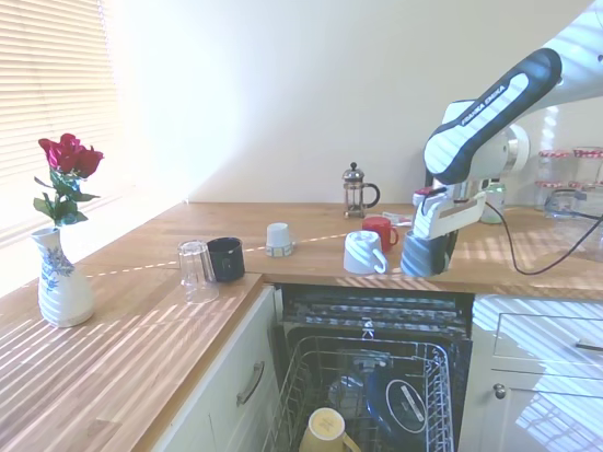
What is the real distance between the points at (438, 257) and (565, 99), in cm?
42.1
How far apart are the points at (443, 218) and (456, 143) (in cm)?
20.4
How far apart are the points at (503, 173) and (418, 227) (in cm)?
17.6
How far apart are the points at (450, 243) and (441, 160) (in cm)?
26.1
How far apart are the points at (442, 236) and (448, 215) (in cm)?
5.4
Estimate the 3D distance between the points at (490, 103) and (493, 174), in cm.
14.8
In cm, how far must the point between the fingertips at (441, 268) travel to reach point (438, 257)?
3.1
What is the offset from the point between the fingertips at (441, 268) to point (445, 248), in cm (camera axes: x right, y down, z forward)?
-0.4, -4.2, -3.8
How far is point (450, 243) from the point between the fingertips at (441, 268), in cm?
6.4
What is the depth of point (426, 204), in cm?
82.5
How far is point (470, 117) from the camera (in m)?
0.654
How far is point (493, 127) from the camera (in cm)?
62.5
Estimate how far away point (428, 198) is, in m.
0.825
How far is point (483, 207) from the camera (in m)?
0.932
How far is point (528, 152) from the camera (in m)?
0.726
